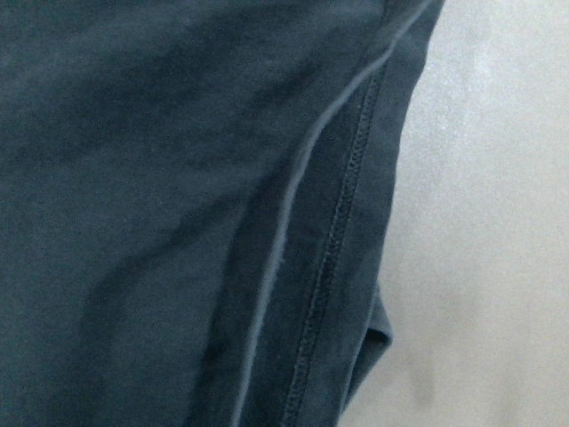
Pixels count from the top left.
If I'm looking through this camera, how far away is the spot at column 60, row 39? I need it in centimetres. No need to be exact.
15 centimeters

Please report the distance between the lens and the spot at column 532, row 76. I need it in centimetres. No need to be exact.
18 centimeters

Camera-to-spot at column 555, row 238 range? I need it in centimetres. No need to be exact.
17 centimeters

What's the distance to the spot at column 457, row 213 from the camera position? I need it in centimetres. No need to be exact.
17 centimeters

How distant is the spot at column 555, row 238 from the spot at column 60, row 39? I need it in centimetres. No need to be exact.
21 centimeters

In this picture, how far from the camera is the spot at column 411, row 270? I need it in centimetres. No need to be exact.
17 centimeters

